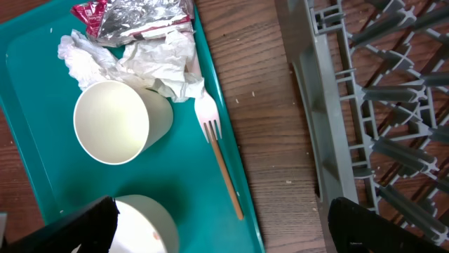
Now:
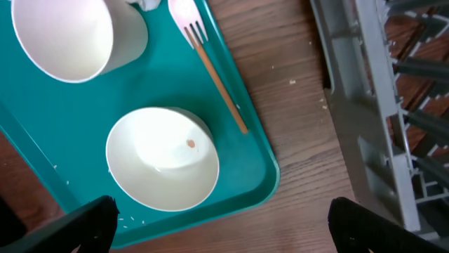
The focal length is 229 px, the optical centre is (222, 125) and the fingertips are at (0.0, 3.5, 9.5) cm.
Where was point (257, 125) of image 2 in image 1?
[251, 213]
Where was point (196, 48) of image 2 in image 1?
[210, 142]
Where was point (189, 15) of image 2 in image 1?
[210, 114]
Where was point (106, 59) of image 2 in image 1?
[141, 147]
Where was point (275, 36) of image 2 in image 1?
[278, 142]
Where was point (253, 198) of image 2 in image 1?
out of view
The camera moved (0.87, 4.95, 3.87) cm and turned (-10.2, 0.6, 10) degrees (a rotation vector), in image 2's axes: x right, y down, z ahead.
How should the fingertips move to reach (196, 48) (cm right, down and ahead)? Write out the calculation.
Match in image 1: (210, 142)
Lens distortion: small
Corrected for the turn = (210, 142) rotated by (10.2, -0.6, -10) degrees = (207, 103)
Shift in y = 103 - 48 = 55 px
Pixels from centre = 103 - 125 = -22 px
Depth = (focal length * move down - pixels from centre * move ahead) / shift = (229 * 4.95 - (-22) * 3.87) / 55 = (1133.55 - (-85.14)) / 55 = 1218.69 / 55 = 22.2 cm
Right of the camera = (x - centre x) * depth / focal length = (196 - 222) * 22.2 / 229 = -2.5 cm
Down from the camera = (y - centre y) * depth / focal length = (48 - 125) * 22.2 / 229 = -7.5 cm
Offset = (right, down, depth) - fingertips = (-2.5, -7.5, 22.2) - (0.0, 3.5, 9.5) = (-2.5, -11.0, 12.7) cm
Is that point where the fingertips would close? no
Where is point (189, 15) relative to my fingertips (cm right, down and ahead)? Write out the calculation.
Match in image 1: (210, 114)
Lens distortion: small
Corrected for the turn = (210, 114) rotated by (10.2, -0.6, -10) degrees = (202, 75)
Shift in y = 75 - 15 = 60 px
Pixels from centre = 75 - 125 = -50 px
Depth = (focal length * move down - pixels from centre * move ahead) / shift = (229 * 4.95 - (-50) * 3.87) / 60 = (1133.55 - (-193.5)) / 60 = 1327.05 / 60 = 22.1 cm
Right of the camera = (x - centre x) * depth / focal length = (189 - 222) * 22.1 / 229 = -3.2 cm
Down from the camera = (y - centre y) * depth / focal length = (15 - 125) * 22.1 / 229 = -10.6 cm
Offset = (right, down, depth) - fingertips = (-3.2, -10.6, 22.1) - (0.0, 3.5, 9.5) = (-3.2, -14.1, 12.6) cm
Is that point where the fingertips would close? no
